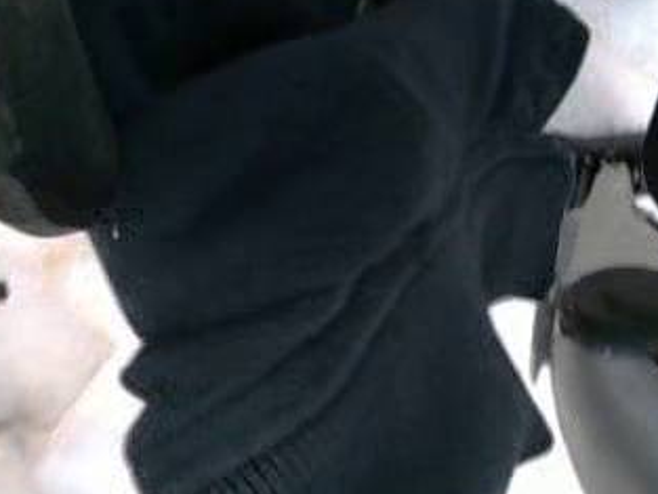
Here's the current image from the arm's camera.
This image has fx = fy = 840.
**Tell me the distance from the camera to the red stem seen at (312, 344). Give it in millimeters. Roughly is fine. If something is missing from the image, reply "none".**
none

